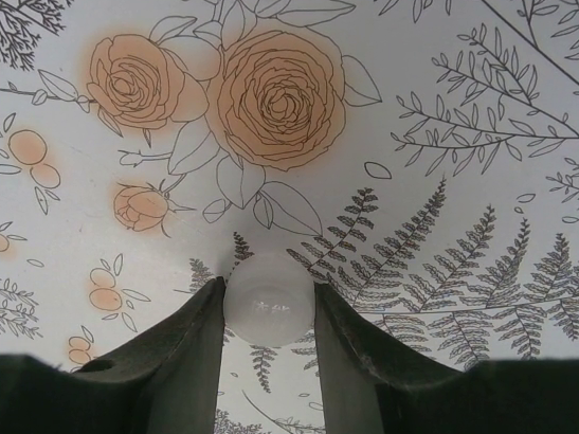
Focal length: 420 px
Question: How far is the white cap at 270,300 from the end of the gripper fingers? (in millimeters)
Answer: About 16 millimeters from the white cap at 270,300.

